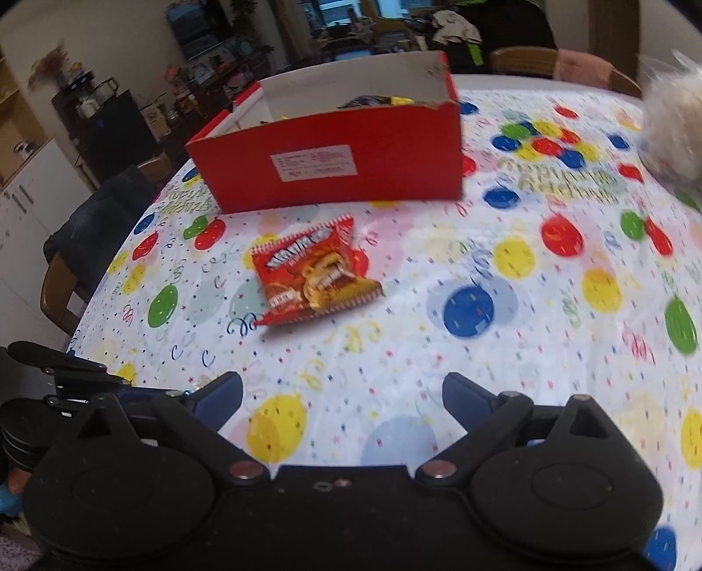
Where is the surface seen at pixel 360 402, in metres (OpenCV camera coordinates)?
(0.011, 0.069, 0.212)

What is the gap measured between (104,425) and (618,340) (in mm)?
296

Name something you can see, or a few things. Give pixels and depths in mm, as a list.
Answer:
- bench (395, 351): 229 mm
- balloon tablecloth (482, 282): 244 mm
- red cardboard box (334, 170): 304 mm
- red snack bag (310, 276): 247 mm

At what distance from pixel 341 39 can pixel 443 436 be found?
3622 mm

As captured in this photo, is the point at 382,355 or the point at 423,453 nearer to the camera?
the point at 423,453

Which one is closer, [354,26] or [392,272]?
[392,272]

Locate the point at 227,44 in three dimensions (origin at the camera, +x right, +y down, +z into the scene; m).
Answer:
(-1.503, -3.254, 3.054)

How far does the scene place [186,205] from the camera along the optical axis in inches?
17.12

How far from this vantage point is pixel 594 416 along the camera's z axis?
67 millimetres

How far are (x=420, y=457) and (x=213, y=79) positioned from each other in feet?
12.587

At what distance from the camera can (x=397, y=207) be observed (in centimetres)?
31.3

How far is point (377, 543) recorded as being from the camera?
39mm

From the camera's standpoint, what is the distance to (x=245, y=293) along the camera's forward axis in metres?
0.298

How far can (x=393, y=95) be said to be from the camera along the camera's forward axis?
0.406m

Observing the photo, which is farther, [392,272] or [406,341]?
[392,272]

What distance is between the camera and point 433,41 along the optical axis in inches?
55.09

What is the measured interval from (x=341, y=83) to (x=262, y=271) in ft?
1.081

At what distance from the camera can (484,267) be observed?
0.251 meters
